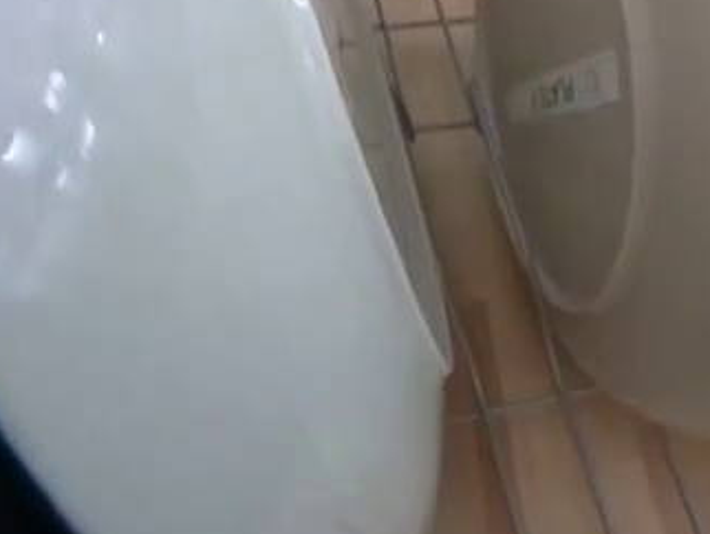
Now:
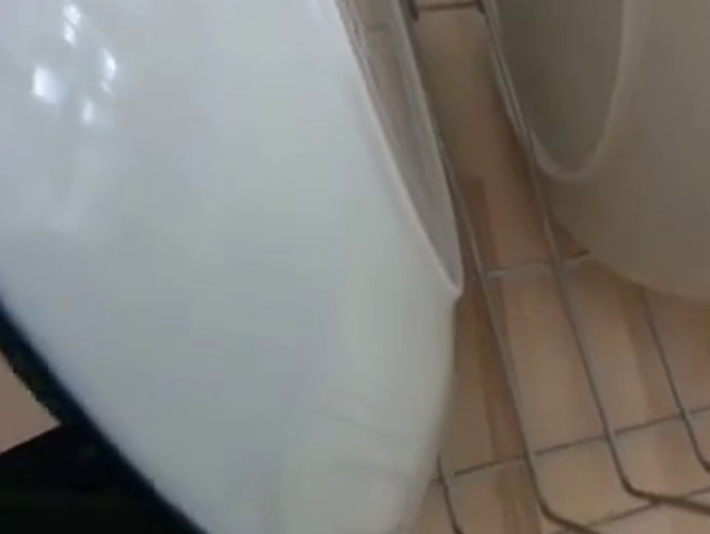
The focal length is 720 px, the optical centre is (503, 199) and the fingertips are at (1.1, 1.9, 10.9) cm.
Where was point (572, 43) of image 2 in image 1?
[578, 166]
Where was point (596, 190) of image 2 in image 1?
[610, 321]
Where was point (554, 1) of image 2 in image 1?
[558, 126]
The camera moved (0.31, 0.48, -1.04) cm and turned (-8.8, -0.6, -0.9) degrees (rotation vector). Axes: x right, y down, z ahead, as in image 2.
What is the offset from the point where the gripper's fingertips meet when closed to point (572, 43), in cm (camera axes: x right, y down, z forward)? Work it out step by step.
Same point in image 1: (578, 166)
Lens distortion: small
Without the rotation = (578, 166) rotated by (8.8, 0.6, 0.9) degrees = (589, 55)
Disparity in x = 589 - 572 = 17 px
Pixels from centre = 589 - 503 = 86 px
Depth = (focal length × move right - pixels from centre × move ahead) / disparity = (720 × 0.31 - 86 × (-1.04)) / 17 = (223.2 - (-89.44)) / 17 = 312.64 / 17 = 18.4 cm
Right of the camera = (x - centre x) × depth / focal length = (572 - 503) × 18.4 / 720 = 1.8 cm
Down from the camera = (y - centre y) × depth / focal length = (43 - 199) × 18.4 / 720 = -4.0 cm
From the fingertips = (right, down, depth) - fingertips = (1.8, -4.0, 18.4) - (1.1, 1.9, 10.9) = (0.7, -5.9, 7.5) cm
Between the fingers? no
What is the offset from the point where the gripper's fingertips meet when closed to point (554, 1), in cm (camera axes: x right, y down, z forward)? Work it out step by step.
Same point in image 1: (558, 126)
Lens distortion: small
Without the rotation = (558, 126) rotated by (8.8, 0.6, 0.9) degrees = (569, 12)
Disparity in x = 569 - 554 = 15 px
Pixels from centre = 569 - 503 = 66 px
Depth = (focal length × move right - pixels from centre × move ahead) / disparity = (720 × 0.31 - 66 × (-1.04)) / 15 = (223.2 - (-68.64)) / 15 = 291.84 / 15 = 19.5 cm
Right of the camera = (x - centre x) × depth / focal length = (554 - 503) × 19.5 / 720 = 1.4 cm
Down from the camera = (y - centre y) × depth / focal length = (1 - 199) × 19.5 / 720 = -5.4 cm
From the fingertips = (right, down, depth) - fingertips = (1.4, -5.4, 19.5) - (1.1, 1.9, 10.9) = (0.3, -7.3, 8.6) cm
Between the fingers? no
